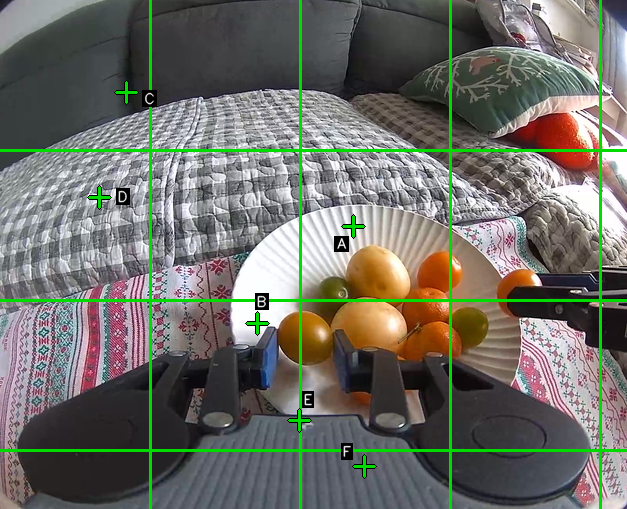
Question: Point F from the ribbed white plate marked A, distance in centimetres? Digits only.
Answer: 22

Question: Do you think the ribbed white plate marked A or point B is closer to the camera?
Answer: point B

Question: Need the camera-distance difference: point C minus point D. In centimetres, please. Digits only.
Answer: 30

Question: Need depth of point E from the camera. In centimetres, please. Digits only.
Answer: 6

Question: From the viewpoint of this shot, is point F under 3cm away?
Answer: no

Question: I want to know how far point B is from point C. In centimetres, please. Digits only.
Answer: 73

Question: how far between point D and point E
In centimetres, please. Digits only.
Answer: 30

